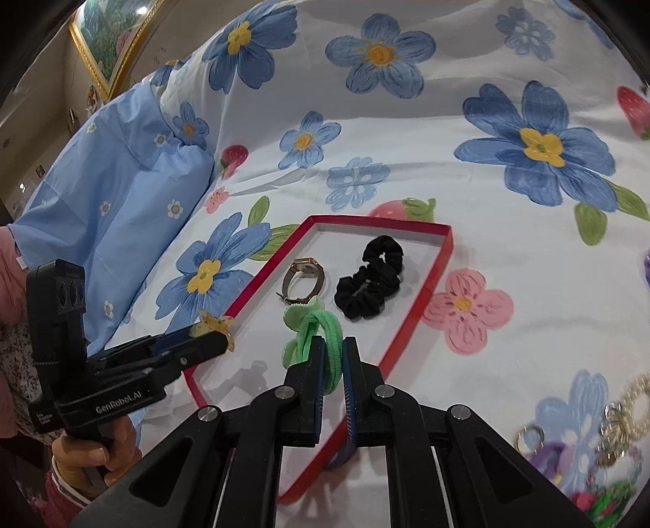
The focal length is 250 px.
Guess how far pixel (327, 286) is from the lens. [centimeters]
28.5
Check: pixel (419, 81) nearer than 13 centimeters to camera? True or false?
false
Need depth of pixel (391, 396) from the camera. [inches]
2.8
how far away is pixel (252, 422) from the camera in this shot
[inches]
2.4
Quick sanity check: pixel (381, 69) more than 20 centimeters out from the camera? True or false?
true
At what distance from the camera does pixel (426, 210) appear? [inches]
10.6
